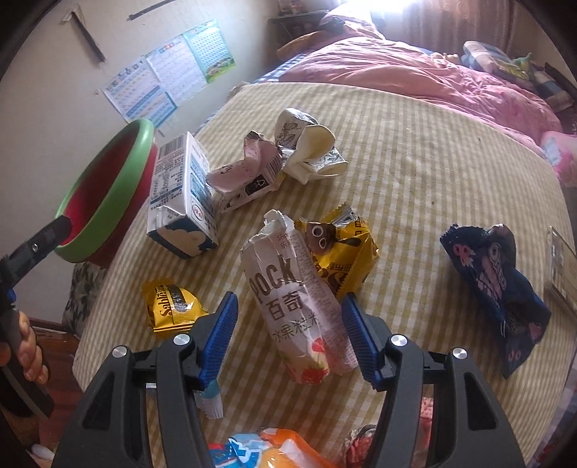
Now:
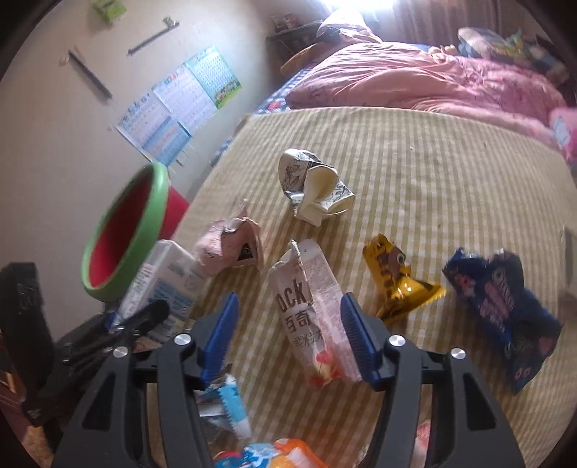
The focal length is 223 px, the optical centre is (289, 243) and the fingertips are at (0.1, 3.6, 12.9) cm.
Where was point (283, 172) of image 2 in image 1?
[279, 128]
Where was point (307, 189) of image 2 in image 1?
[300, 146]
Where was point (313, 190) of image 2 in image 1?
[306, 149]
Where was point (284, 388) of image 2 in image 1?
[257, 375]
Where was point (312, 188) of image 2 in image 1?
[305, 147]
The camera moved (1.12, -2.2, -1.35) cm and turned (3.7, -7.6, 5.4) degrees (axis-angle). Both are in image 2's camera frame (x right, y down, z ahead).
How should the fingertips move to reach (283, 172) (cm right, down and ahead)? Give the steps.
Same point in image 1: (279, 128)
Lens distortion: too large to triangulate
Depth by eye ≈ 20.4 cm
Right of the camera ≈ -0.6 cm
Down from the camera ≈ -6.8 cm
From the fingertips = (right, down, depth) - fingertips = (-0.6, -6.8, 20.4) - (0.1, 3.6, 12.9) = (-0.7, -10.4, 7.5) cm
Is that point where the fingertips would close? no
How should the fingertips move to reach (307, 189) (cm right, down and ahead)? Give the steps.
Same point in image 1: (300, 146)
Lens distortion: too large to triangulate
Depth by eye ≈ 16.7 cm
Right of the camera = (x - centre x) · depth / focal length = (307 - 289) · 16.7 / 223 = 1.3 cm
Down from the camera = (y - centre y) · depth / focal length = (189 - 243) · 16.7 / 223 = -4.0 cm
From the fingertips = (right, down, depth) - fingertips = (1.3, -4.0, 16.7) - (0.1, 3.6, 12.9) = (1.2, -7.6, 3.8) cm
Is that point where the fingertips would close? no
